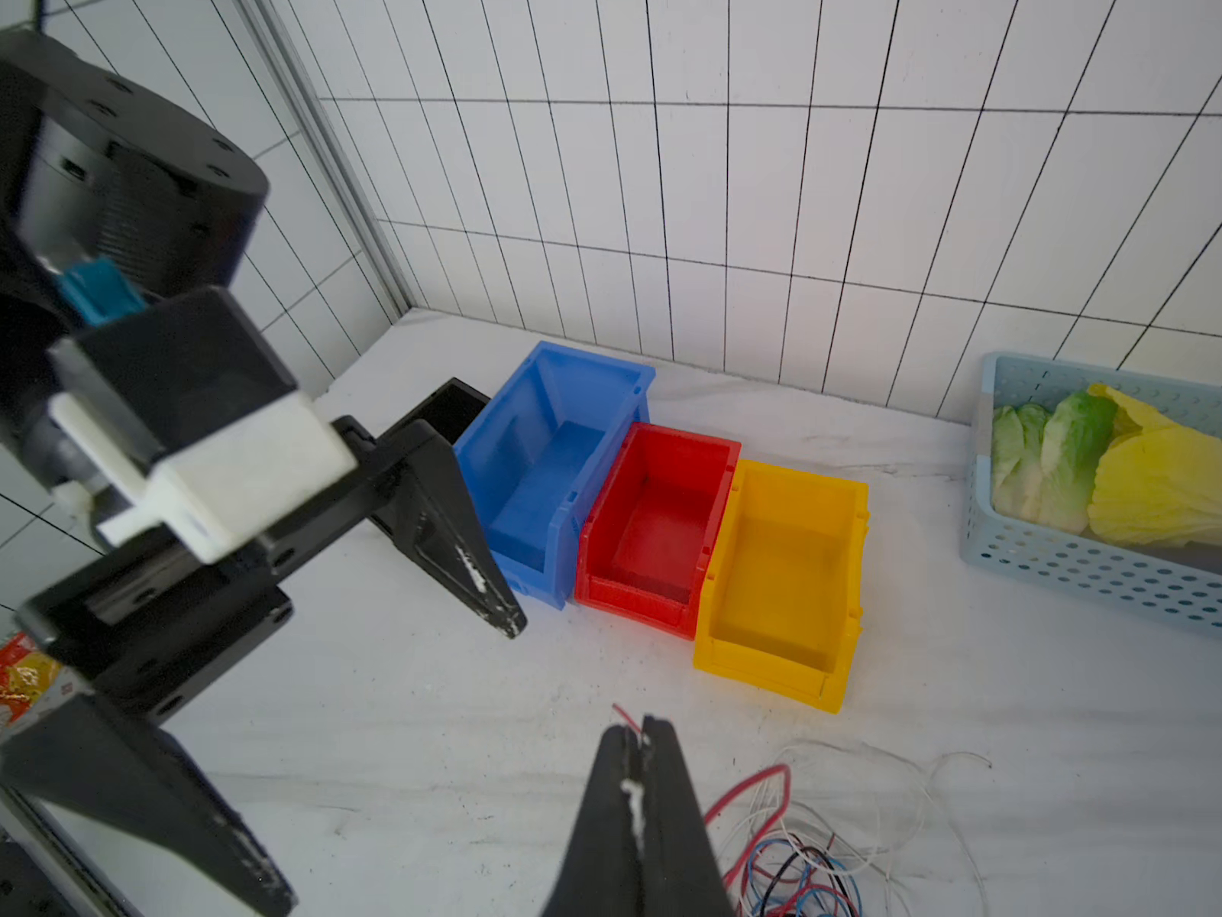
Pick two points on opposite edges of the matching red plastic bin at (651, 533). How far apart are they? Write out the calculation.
True size ~ 18.2 cm
Opposite edges: (630, 617), (676, 430)
Size in the image = sqrt((676 - 630)**2 + (617 - 430)**2) = 193 px
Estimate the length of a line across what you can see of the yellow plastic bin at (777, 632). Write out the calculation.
True size ~ 18.3 cm
Opposite edges: (762, 687), (815, 474)
Size in the image = sqrt((815 - 762)**2 + (687 - 474)**2) = 219 px
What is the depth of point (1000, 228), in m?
0.461
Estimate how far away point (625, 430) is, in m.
0.524
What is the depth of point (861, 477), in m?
0.566
